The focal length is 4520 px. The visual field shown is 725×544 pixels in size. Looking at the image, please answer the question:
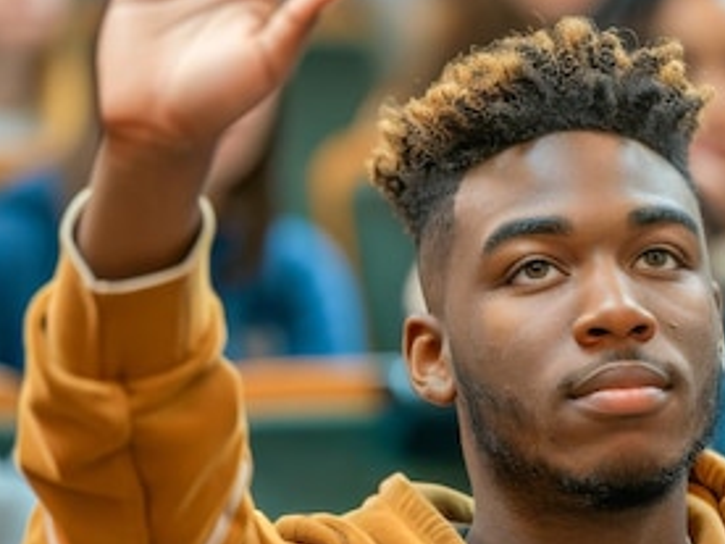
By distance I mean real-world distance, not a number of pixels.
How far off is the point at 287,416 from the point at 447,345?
1632mm

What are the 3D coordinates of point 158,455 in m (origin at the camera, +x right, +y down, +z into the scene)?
(-0.11, 0.10, 2.36)

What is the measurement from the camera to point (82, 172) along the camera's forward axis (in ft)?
18.8

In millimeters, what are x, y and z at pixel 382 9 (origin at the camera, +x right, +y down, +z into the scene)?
(34, -456, 7863)

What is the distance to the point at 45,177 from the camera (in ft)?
19.3

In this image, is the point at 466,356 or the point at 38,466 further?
the point at 466,356

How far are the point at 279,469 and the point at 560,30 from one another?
1.54 meters

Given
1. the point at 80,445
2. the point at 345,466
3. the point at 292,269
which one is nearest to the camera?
the point at 80,445

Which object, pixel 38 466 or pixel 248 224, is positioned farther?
pixel 248 224

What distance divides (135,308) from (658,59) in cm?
74

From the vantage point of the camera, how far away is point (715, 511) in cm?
295

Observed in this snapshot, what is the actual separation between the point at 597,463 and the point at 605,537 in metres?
0.11

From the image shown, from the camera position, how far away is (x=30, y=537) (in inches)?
96.6

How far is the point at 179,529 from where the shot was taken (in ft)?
7.82

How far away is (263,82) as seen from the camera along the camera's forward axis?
7.90 feet

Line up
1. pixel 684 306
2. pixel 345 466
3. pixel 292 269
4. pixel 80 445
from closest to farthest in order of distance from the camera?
pixel 80 445
pixel 684 306
pixel 345 466
pixel 292 269

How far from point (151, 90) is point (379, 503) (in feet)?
1.77

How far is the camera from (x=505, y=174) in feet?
9.37

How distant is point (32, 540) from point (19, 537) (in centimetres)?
173

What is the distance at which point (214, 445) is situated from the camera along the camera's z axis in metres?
2.40

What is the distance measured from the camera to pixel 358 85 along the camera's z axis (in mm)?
7632

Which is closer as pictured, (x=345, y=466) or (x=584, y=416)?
(x=584, y=416)

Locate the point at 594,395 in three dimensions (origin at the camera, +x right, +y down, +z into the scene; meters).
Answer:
(0.14, 0.07, 2.70)
